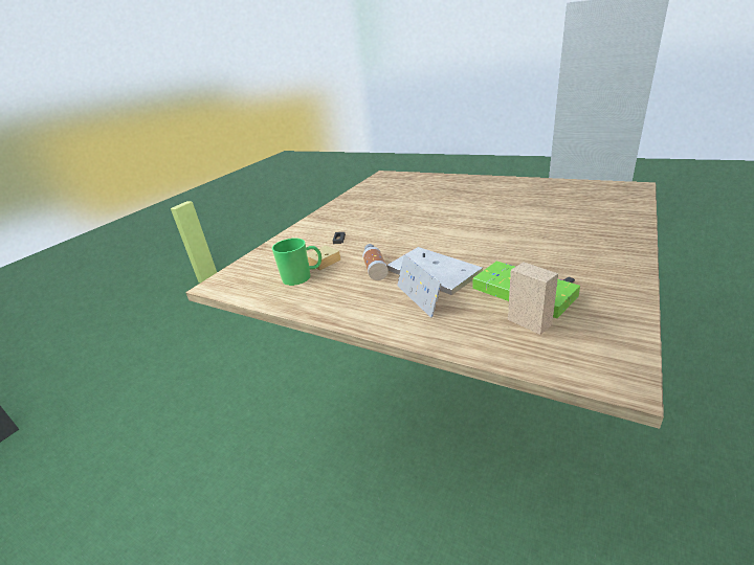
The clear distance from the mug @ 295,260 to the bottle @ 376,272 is 114 millimeters.
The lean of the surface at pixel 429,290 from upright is 18°.
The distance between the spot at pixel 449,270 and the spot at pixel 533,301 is 287 millimeters.
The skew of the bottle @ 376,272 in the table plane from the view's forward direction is 6°.
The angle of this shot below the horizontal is 30°.
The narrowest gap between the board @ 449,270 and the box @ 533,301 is 155 millimeters.
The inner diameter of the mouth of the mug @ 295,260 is 82 millimeters.
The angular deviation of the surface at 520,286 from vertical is 0°.
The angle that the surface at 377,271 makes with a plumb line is 0°.
